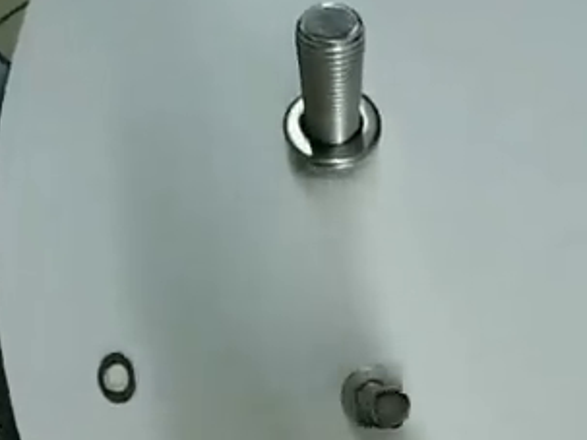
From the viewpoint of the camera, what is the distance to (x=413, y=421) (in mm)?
128

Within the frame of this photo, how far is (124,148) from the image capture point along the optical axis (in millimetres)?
185

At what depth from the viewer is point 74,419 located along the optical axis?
0.459 feet

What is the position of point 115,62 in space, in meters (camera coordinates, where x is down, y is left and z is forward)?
(-0.094, 0.103, 0.211)

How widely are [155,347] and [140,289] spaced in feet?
0.081

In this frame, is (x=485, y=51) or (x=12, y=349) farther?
(x=485, y=51)

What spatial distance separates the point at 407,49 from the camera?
19.0 centimetres

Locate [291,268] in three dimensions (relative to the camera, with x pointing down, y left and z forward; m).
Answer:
(0.018, 0.001, 0.153)

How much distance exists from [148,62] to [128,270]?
11.7 cm

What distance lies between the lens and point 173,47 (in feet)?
0.682

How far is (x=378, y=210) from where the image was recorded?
0.159 m

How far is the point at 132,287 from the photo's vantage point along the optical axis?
6.22 inches

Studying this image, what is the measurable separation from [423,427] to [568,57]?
0.214m

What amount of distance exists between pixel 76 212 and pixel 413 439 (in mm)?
175

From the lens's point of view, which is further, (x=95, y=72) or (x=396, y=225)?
(x=95, y=72)

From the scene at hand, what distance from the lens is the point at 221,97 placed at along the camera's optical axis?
0.188 meters

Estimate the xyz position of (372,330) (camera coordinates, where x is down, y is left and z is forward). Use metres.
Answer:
(0.039, -0.028, 0.142)

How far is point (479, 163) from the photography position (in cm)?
16.3

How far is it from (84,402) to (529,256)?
19.3 centimetres

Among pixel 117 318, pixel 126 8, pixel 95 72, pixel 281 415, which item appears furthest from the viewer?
pixel 126 8

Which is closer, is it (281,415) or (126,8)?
(281,415)

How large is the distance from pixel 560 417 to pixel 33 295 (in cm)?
23.4

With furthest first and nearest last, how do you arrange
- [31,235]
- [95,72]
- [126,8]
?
[126,8]
[95,72]
[31,235]
